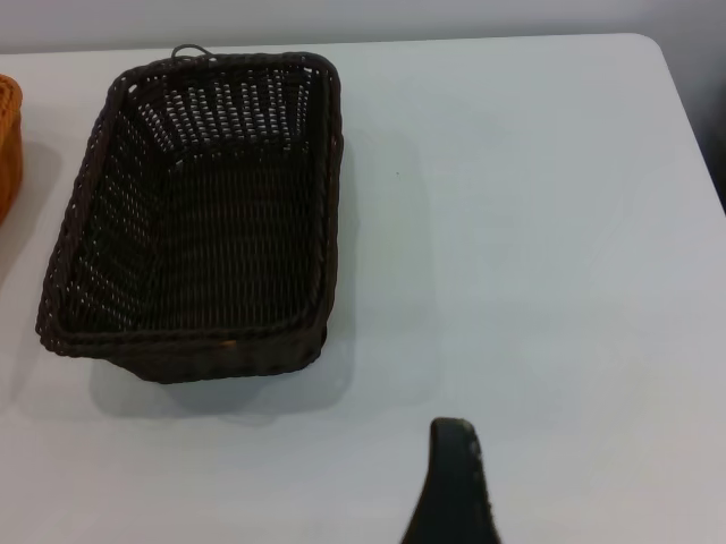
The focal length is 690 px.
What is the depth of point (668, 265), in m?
0.554
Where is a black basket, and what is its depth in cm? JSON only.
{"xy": [205, 340], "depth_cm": 42.1}
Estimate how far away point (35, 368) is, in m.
0.519
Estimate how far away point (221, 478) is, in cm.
46.9
